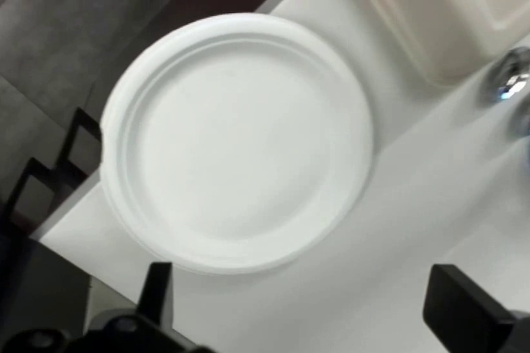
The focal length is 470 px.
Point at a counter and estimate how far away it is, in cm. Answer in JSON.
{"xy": [424, 226], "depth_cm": 46.2}
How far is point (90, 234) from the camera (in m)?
0.417
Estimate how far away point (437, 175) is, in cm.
43.4
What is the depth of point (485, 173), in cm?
44.1
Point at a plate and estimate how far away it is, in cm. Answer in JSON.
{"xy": [238, 145], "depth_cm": 38.7}
